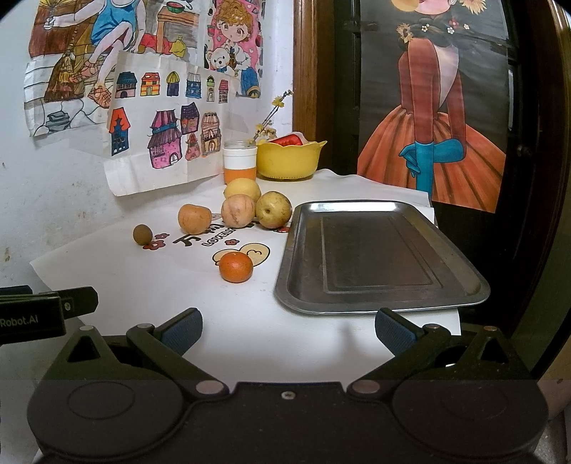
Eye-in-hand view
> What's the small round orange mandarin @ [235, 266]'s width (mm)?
About 35 mm across.
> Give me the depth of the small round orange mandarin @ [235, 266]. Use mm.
Roughly 248 mm from the viewpoint.
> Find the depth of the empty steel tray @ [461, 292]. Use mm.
The empty steel tray @ [461, 292] sits about 219 mm away.
